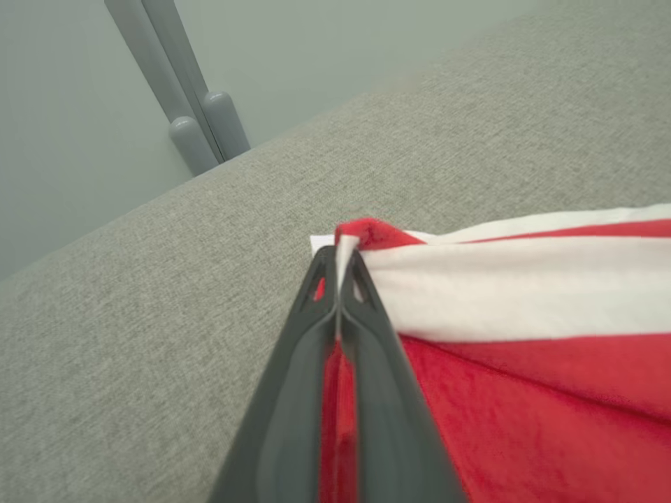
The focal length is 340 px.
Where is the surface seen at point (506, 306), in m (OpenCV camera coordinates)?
(0.050, 0.016, 0.101)

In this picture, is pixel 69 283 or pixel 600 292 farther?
pixel 69 283

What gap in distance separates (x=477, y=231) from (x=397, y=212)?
3.2 centimetres

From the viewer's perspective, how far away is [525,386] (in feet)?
0.29

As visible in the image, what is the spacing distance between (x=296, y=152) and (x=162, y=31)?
0.30 metres

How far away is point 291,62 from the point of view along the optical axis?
48.2 cm

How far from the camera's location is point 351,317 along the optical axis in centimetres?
7.6

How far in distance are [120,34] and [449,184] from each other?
1.208 ft

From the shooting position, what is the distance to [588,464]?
0.252 ft

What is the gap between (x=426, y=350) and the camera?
3.92 inches

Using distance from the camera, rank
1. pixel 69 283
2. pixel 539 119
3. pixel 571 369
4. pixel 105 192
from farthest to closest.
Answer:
pixel 105 192
pixel 539 119
pixel 69 283
pixel 571 369

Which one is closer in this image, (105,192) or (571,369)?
(571,369)

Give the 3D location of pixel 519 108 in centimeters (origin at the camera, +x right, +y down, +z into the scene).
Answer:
(9.9, -7.7, 18.1)

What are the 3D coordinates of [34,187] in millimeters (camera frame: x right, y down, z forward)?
(-329, -70, 351)

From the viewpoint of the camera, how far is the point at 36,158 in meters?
0.34

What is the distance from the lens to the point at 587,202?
5.35 inches

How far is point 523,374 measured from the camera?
0.296 feet

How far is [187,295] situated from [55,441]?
0.191 ft

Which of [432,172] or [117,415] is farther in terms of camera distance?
[432,172]

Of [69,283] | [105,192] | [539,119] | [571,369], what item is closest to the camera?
[571,369]

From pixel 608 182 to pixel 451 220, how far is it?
71 mm

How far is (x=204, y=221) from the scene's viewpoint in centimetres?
15.4
